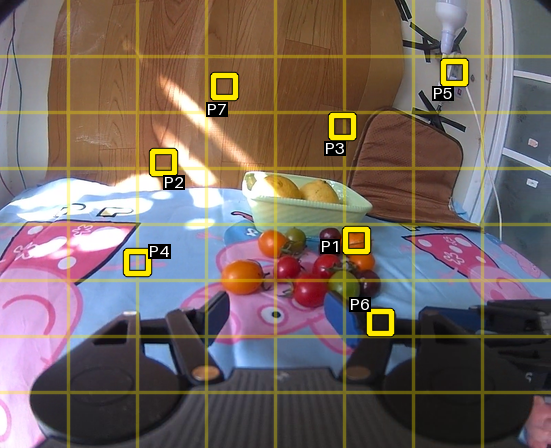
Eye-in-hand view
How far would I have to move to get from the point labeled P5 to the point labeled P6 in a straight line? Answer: approx 0.709 meters
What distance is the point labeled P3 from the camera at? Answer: Around 0.510 meters.
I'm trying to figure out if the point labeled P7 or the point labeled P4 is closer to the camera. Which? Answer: It's the point labeled P4.
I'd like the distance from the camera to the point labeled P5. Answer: Approximately 0.445 meters.
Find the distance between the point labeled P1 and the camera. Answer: Roughly 0.295 meters.
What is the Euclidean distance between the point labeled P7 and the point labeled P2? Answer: Best guess: 0.191 meters.
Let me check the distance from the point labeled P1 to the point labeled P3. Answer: Around 0.326 meters.
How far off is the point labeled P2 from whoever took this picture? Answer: I'd estimate 0.463 meters.
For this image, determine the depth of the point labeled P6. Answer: 0.088 meters.
